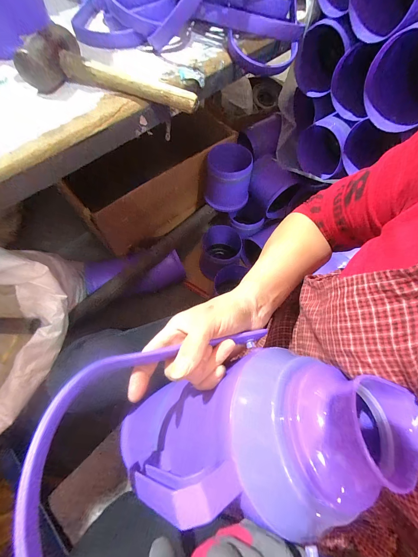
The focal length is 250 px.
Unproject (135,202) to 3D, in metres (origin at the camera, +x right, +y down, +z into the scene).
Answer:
(-0.228, -0.236, 0.767)

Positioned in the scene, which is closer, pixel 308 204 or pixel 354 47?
pixel 308 204

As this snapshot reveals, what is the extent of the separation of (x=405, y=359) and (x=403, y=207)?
0.127m

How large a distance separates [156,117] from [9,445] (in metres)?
0.820

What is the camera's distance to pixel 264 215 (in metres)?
0.934

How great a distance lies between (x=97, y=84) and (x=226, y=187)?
45.2 centimetres

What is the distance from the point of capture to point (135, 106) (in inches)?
16.93

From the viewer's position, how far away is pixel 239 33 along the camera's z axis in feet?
1.698

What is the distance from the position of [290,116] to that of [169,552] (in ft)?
3.051

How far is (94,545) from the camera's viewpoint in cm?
30.7

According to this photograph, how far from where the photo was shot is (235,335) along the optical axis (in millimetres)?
250

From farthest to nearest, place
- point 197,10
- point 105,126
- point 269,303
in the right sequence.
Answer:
point 197,10 > point 105,126 > point 269,303

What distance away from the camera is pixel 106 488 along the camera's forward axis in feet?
1.846

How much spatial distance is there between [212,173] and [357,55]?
0.422 m

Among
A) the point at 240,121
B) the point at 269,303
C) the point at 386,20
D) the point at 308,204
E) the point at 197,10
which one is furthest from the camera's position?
the point at 240,121

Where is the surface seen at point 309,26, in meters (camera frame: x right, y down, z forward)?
(0.242, -0.606, 0.598)

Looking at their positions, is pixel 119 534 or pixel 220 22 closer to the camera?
pixel 119 534

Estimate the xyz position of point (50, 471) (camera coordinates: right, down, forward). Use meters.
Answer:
(-0.409, 0.497, 0.641)

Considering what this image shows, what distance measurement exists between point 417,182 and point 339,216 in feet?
0.330

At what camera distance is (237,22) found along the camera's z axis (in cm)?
49.2

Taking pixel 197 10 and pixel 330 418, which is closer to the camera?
pixel 330 418

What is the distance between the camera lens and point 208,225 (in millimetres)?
909

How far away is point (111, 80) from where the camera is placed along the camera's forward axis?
41.4 cm
